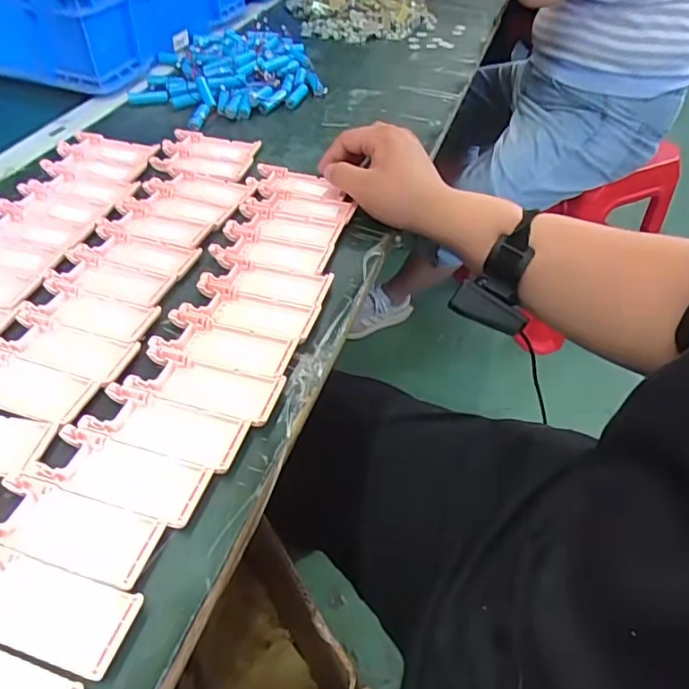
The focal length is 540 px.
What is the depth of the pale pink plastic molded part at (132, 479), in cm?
32.7
